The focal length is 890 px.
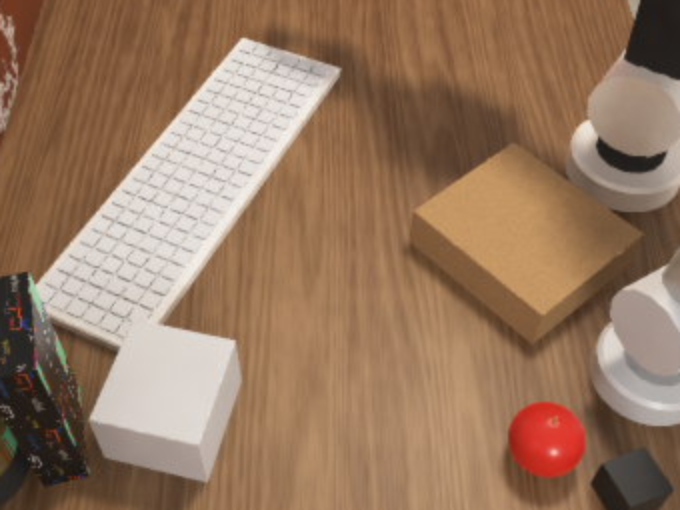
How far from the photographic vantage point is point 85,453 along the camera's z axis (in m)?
0.730

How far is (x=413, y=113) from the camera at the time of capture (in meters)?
1.009

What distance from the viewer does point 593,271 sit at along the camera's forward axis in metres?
0.815

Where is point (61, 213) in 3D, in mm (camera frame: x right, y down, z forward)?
(-290, -44, 909)

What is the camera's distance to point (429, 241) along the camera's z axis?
2.831 feet

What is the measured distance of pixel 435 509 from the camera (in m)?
0.720

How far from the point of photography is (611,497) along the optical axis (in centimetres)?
71.0

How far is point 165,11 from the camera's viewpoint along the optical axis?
1120 mm

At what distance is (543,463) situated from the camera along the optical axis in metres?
0.705

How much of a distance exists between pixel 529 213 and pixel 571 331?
117mm

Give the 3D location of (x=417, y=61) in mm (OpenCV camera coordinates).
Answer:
(89, -228, 1064)

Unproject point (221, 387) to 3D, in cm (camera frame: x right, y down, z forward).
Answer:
(-9.7, 10.7, 71.2)

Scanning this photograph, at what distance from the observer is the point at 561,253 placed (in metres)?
0.827
